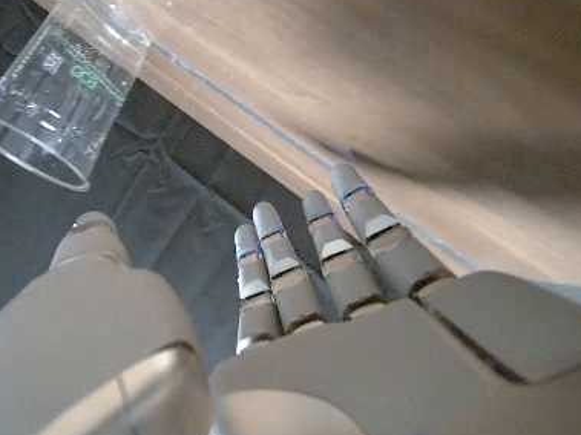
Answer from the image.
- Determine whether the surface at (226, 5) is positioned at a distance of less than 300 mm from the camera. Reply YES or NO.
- YES
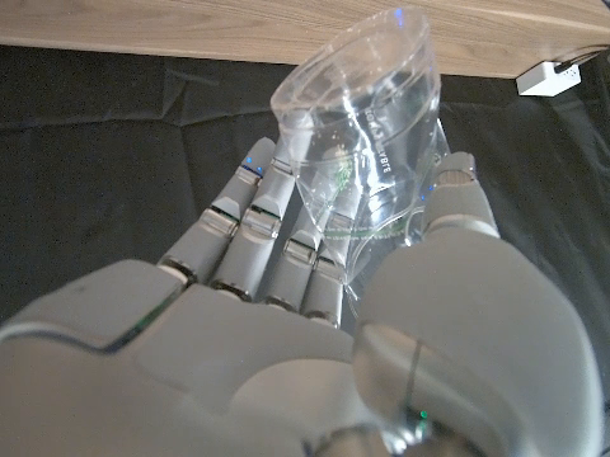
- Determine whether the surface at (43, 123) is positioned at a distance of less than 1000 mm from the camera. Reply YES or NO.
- YES
